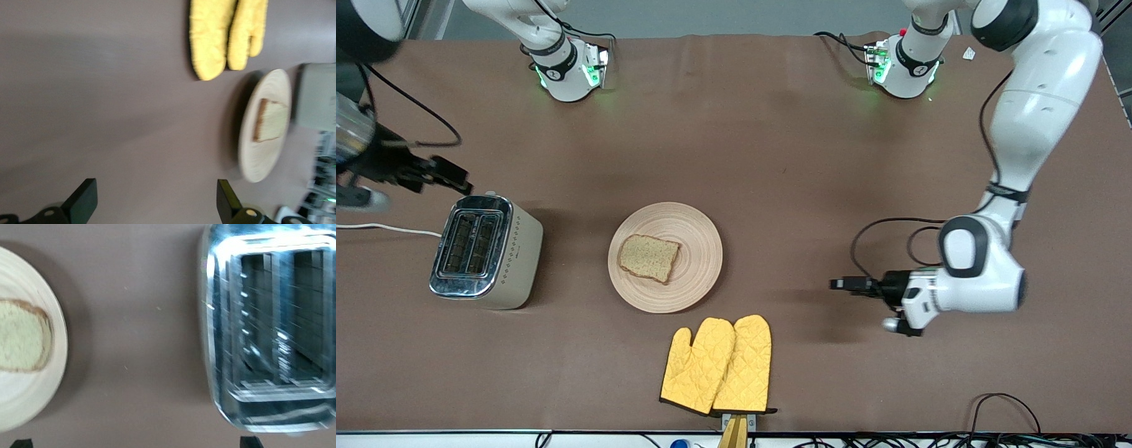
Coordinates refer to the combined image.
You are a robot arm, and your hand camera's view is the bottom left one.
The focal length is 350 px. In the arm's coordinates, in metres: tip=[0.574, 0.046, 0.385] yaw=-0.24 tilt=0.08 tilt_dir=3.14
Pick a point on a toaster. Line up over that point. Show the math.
Toaster: pixel (281, 324)
Going straight down, the gripper lands at: (170, 321)
Gap right in the image: about 0.124 m
Gap up in the image: about 0.023 m
Image right, in the arm's axes = (cos(yaw), sin(yaw)) = (cos(-0.24), sin(-0.24)) = (0.971, -0.238)
Image up, in the arm's axes = (-sin(yaw), cos(yaw)) = (0.238, 0.971)
Move = gap right * image right + gap up * image up = 0.124 * (0.971, -0.238) + 0.023 * (0.238, 0.971) = (0.126, -0.007) m
Target = tip + move = (0.574, 0.046) + (0.126, -0.007) = (0.700, 0.039) m
Distance to move = sqrt(0.126^2 + (-0.007)^2) = 0.126 m
Lined up before moving (within 0.02 m)? 0.126 >= 0.02, so no
